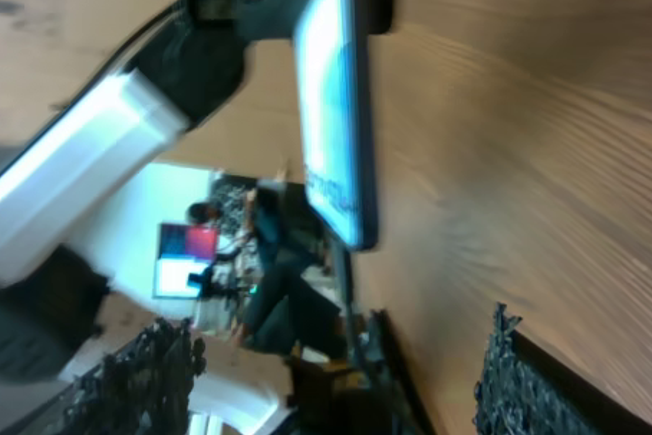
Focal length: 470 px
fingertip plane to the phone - 5 cm
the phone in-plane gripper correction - 0 cm to the left / 6 cm up
